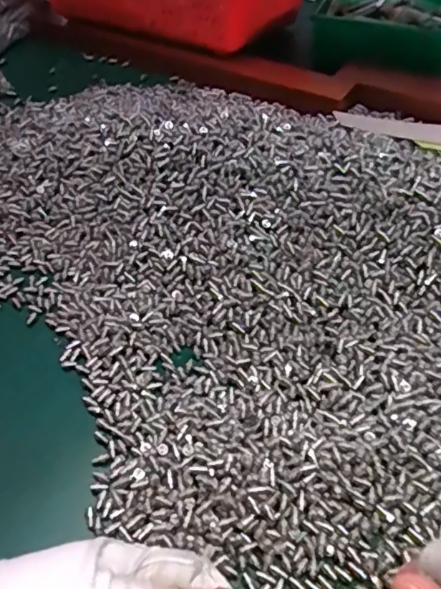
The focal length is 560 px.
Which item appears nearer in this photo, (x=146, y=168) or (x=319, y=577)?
(x=319, y=577)

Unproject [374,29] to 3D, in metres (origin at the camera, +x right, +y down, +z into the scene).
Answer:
(0.158, -0.273, 0.589)

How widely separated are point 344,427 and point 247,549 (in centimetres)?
8.3

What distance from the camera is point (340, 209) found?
399 millimetres

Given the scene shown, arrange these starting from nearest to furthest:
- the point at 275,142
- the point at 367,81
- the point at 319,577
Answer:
the point at 319,577 → the point at 275,142 → the point at 367,81

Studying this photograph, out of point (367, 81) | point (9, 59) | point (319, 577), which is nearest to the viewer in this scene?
point (319, 577)

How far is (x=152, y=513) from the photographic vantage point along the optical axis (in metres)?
0.282

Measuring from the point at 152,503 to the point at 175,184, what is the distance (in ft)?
0.740

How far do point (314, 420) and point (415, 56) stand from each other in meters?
0.429

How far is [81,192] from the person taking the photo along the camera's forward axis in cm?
43.4

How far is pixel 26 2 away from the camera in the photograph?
0.657 m

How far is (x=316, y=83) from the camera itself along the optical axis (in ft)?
1.811

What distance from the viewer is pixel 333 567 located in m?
0.276

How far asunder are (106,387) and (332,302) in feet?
0.511

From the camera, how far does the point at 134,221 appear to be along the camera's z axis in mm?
411

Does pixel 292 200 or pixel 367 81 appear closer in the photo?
pixel 292 200

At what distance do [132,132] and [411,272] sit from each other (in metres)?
0.236

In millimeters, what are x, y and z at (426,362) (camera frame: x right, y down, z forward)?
(123, 41, 348)

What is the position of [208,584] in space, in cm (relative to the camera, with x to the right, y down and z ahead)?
(-0.5, 11.4, 22.5)

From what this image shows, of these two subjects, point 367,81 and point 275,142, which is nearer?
point 275,142

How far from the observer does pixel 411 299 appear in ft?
1.238

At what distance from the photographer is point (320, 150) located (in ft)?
1.387

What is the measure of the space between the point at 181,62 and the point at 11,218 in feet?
0.959
